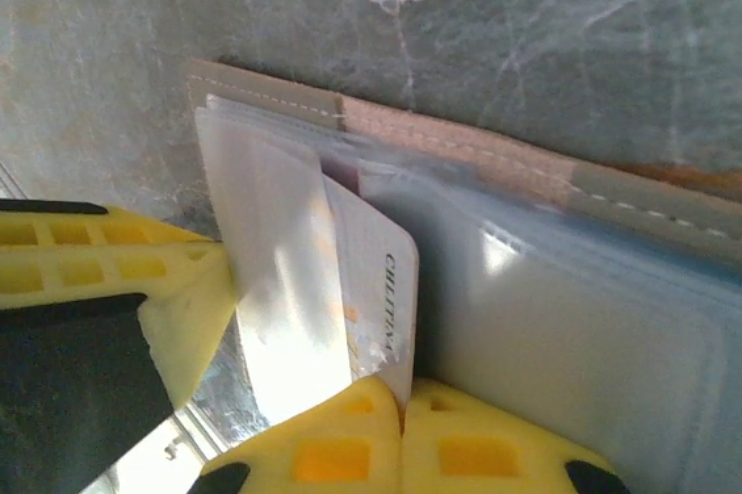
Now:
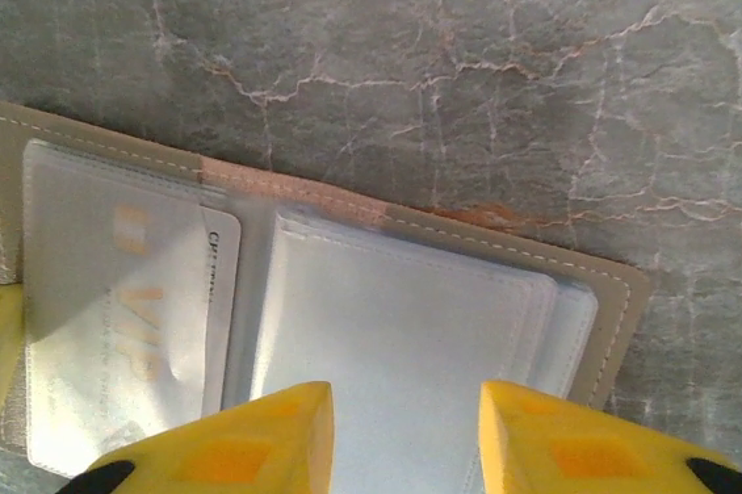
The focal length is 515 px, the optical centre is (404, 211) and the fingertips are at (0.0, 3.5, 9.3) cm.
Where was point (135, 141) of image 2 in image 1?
[284, 85]
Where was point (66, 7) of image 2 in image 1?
out of view
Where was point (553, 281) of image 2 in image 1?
out of view
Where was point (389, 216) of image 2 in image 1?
[578, 186]
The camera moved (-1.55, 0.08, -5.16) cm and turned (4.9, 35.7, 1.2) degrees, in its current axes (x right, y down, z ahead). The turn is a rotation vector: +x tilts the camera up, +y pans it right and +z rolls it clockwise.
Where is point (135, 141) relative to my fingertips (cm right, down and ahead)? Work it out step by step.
Same point in image 1: (284, 85)
Lens distortion: small
Corrected for the turn = (284, 85) rotated by (-4.9, -35.7, -1.2) degrees = (-179, 93)
Shift in x = -179 - 135 = -314 px
Pixels from centre = -179 - 404 = -583 px
Depth = (focal length * move right - pixels from centre * move ahead) / shift = (515 * (-1.55) - (-583) * (-5.16)) / (-314) = (-798.25 - 3008.28) / (-314) = -3806.53 / (-314) = 12.1 cm
Right of the camera = (x - centre x) * depth / focal length = (135 - 404) * 12.1 / 515 = -6.3 cm
Down from the camera = (y - centre y) * depth / focal length = (141 - 211) * 12.1 / 515 = -1.6 cm
From the fingertips = (right, down, depth) - fingertips = (-6.3, -1.6, 12.1) - (0.0, 3.5, 9.3) = (-6.3, -5.1, 2.8) cm
Between the fingers? no
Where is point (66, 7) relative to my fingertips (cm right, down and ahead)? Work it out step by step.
Same point in image 1: out of view, so can't triangulate
Depth: about 11.8 cm
Right of the camera: about -7.9 cm
Down from the camera: about -4.7 cm
From the fingertips = (right, down, depth) - fingertips = (-7.9, -4.7, 11.8) - (0.0, 3.5, 9.3) = (-7.9, -8.2, 2.5) cm
Between the fingers? no
